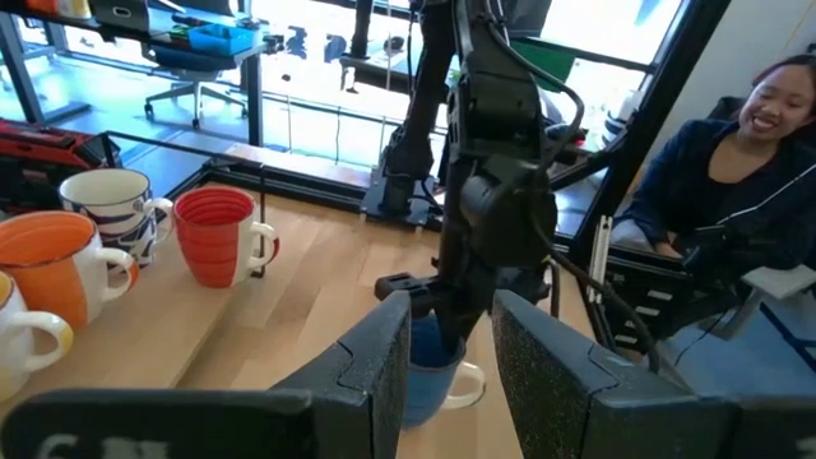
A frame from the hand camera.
Would a rightward swipe starting at the orange mug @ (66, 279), as seen by the camera, head toward the handle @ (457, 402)? Answer in JSON.
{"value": "yes"}

From the camera's view, which side of the handle should I push, right or left, to slide it away from the orange mug? Answer in JSON.
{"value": "left"}

If this picture were rotated 90 degrees counterclockwise, which of the handle or the orange mug would be further left? Answer in JSON.
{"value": "the orange mug"}

